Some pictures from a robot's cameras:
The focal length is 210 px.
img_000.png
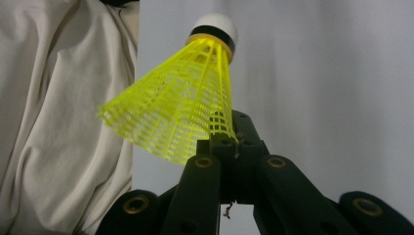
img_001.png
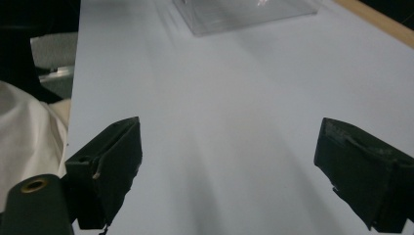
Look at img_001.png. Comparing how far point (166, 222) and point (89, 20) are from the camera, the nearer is point (166, 222).
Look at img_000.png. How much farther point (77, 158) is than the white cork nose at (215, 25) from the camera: 6.5 inches.
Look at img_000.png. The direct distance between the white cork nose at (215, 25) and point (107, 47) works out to 9.6 inches.
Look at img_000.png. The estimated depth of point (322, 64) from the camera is 7.7 inches.
